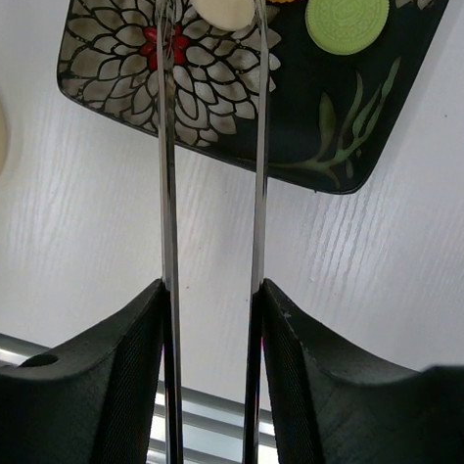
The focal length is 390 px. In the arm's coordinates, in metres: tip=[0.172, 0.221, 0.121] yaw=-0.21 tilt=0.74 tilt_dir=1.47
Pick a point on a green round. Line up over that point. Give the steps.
Green round: pixel (344, 23)
Where the gripper would land: (228, 240)
Error right in the picture ≈ 0.064 m
Error up in the picture ≈ 0.128 m
Picture right, in the arm's axes = (cos(yaw), sin(yaw)) = (cos(-0.21), sin(-0.21)) = (0.978, -0.208)
Picture up, in the arm's axes = (-sin(yaw), cos(yaw)) = (0.208, 0.978)
Move = error right × picture right + error up × picture up = 0.064 × (0.978, -0.208) + 0.128 × (0.208, 0.978) = (0.089, 0.112) m
New position = tip + move = (0.172, 0.221) + (0.089, 0.112) = (0.261, 0.333) m
Distance to move = √(0.089² + 0.112²) = 0.143 m
Lined up before the move (within 0.02 m)? 0.143 ≥ 0.02, so no
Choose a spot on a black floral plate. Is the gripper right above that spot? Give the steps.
Black floral plate: pixel (337, 106)
Where the gripper would land: (228, 240)
Error right in the picture ≈ 0.063 m
Error up in the picture ≈ 0.084 m
Picture right, in the arm's axes = (cos(yaw), sin(yaw)) = (cos(-0.21), sin(-0.21)) = (0.978, -0.208)
Picture up, in the arm's axes = (-sin(yaw), cos(yaw)) = (0.208, 0.978)
Move = error right × picture right + error up × picture up = 0.063 × (0.978, -0.208) + 0.084 × (0.208, 0.978) = (0.079, 0.069) m
New position = tip + move = (0.172, 0.221) + (0.079, 0.069) = (0.251, 0.290) m
Distance to move = √(0.079² + 0.069²) = 0.105 m
Lined up (within 0.02 m)? 0.105 ≥ 0.02, so no
